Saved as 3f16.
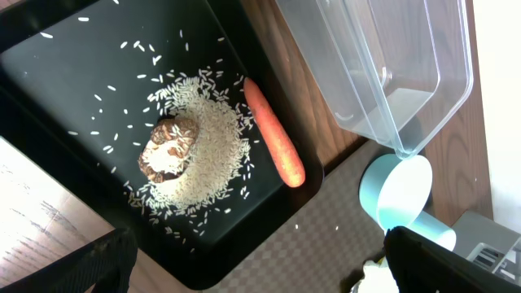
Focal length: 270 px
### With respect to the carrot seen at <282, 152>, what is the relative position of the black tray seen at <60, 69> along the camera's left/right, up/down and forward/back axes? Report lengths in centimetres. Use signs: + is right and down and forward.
[-17.5, -6.4, -8.9]

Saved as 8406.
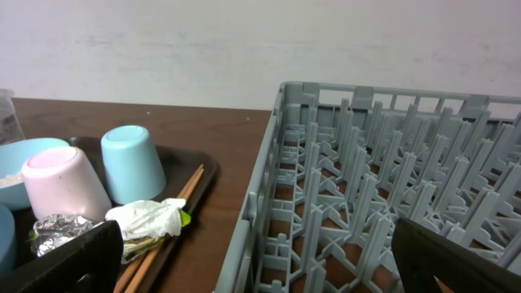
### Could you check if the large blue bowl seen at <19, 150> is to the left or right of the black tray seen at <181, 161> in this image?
left

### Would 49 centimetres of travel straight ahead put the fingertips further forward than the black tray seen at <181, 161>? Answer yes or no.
yes

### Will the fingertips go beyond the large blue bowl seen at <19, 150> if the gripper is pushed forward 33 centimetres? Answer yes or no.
yes

